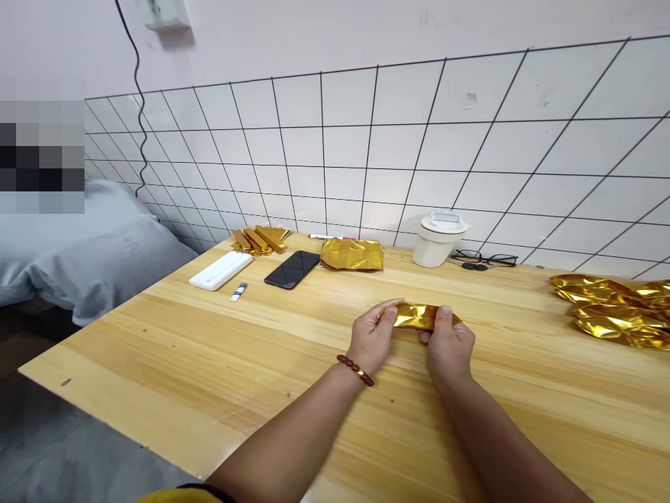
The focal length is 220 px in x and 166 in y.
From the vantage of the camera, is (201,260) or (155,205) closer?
(201,260)

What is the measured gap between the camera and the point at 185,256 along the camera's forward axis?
67.6cm

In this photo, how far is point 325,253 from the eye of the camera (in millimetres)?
573

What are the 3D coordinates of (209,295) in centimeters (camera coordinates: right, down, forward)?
(-27.3, 12.5, 46.1)

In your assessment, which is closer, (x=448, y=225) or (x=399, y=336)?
(x=399, y=336)

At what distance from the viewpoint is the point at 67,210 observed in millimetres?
556

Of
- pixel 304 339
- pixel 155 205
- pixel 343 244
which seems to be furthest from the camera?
pixel 155 205

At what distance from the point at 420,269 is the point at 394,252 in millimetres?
95

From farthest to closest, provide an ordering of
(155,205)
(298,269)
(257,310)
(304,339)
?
(155,205)
(298,269)
(257,310)
(304,339)

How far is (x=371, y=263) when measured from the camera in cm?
53.6

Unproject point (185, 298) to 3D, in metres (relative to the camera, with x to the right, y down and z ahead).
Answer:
(-0.322, 0.134, 0.451)

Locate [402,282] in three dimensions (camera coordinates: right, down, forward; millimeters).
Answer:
(150, 92, 501)

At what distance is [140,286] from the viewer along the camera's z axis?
1.921 ft

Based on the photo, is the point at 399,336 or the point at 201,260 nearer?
the point at 399,336

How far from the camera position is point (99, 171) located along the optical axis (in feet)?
2.561

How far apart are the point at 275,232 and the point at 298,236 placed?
3.39 inches

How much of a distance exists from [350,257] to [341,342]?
26.2cm

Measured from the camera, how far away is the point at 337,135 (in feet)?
1.512

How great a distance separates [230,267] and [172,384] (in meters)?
0.289

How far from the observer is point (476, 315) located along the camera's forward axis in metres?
0.429

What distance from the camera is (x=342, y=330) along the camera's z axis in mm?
390

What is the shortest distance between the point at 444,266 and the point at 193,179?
2.632ft

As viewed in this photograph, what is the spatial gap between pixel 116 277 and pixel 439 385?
74.7 cm
